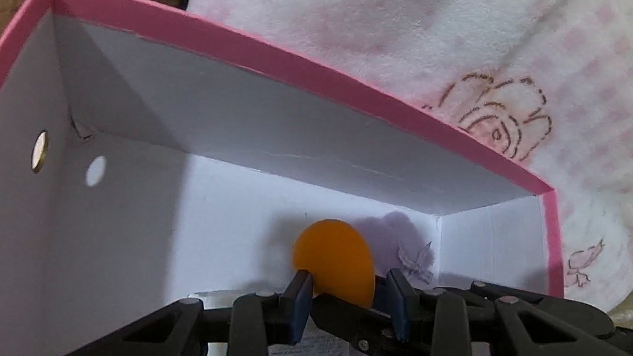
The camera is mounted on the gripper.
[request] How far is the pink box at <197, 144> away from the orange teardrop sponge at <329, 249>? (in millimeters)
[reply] 87 millimeters
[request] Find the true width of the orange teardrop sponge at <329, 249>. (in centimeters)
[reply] 4.0 centimeters
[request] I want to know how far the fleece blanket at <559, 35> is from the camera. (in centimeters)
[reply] 15.3 centimeters
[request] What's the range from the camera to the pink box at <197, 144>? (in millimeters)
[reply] 167 millimeters
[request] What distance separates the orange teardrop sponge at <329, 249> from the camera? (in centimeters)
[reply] 15.9 centimeters
